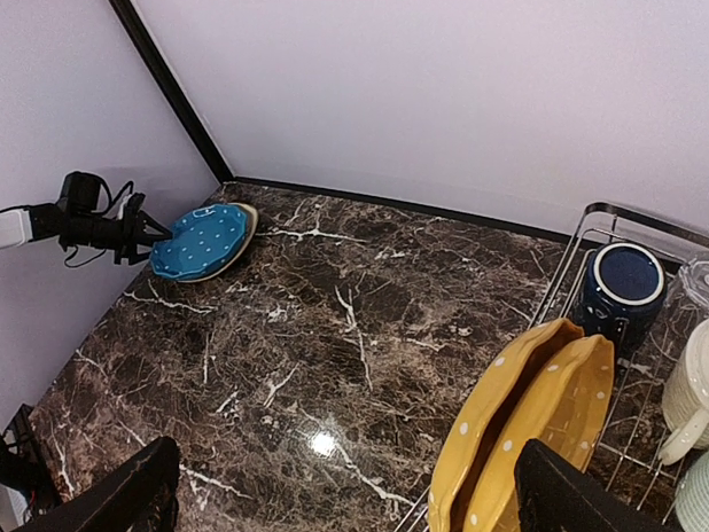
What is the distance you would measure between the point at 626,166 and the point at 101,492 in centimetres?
50.8

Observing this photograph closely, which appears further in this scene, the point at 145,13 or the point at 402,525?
the point at 145,13

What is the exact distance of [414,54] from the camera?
425mm

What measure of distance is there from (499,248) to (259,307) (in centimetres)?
35.2

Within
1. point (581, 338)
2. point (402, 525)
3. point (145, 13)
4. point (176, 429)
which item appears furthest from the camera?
point (145, 13)

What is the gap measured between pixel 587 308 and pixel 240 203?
0.627 meters

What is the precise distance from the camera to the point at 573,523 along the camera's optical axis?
0.063 m

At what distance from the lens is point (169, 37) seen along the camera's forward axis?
62.3 cm

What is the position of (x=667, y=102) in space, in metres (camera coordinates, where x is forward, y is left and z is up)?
(0.287, -0.318, 0.165)

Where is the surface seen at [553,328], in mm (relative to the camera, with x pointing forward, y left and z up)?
(221, -124, -39)

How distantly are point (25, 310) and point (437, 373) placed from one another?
2.480 feet

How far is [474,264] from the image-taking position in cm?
50.1

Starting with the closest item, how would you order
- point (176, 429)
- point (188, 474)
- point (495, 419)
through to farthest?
point (495, 419)
point (188, 474)
point (176, 429)

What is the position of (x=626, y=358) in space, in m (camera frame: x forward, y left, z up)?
(0.344, -0.293, -0.098)

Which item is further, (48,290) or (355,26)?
(48,290)

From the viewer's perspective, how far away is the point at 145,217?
2.128ft

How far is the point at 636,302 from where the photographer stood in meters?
0.276

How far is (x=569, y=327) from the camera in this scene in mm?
239

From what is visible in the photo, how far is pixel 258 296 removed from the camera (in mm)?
586

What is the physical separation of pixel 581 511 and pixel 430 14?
45.5cm

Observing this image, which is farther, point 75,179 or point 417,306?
point 75,179

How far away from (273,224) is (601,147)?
21.25 inches

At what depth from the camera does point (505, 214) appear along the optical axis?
544 millimetres
